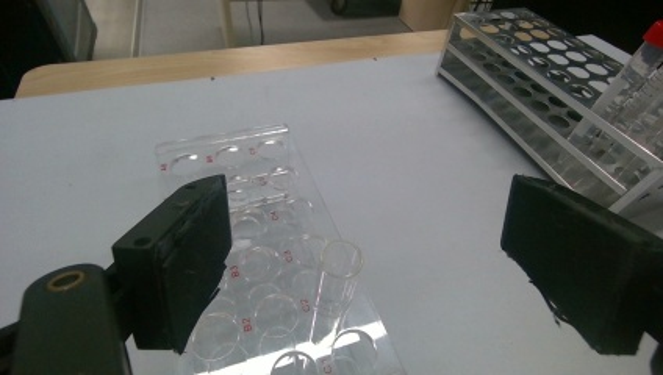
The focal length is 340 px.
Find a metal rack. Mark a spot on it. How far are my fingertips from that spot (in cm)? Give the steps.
Where the fingertips would meet: at (362, 207), depth: about 11.2 cm
Metal rack: at (526, 69), depth: about 29.9 cm
Ahead = object depth - fingertip depth = 29.9 - 11.2 = 18.7 cm
Right of the fingertips: about 16.4 cm
Down from the fingertips: about -11.1 cm
Total distance = sqrt(ahead^2 + right^2 + down^2) = sqrt(18.7^2 + 16.4^2 + (-11.1)^2) = 27.2 cm
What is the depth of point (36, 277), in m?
0.21
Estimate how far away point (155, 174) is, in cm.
27.1
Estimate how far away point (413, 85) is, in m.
0.40
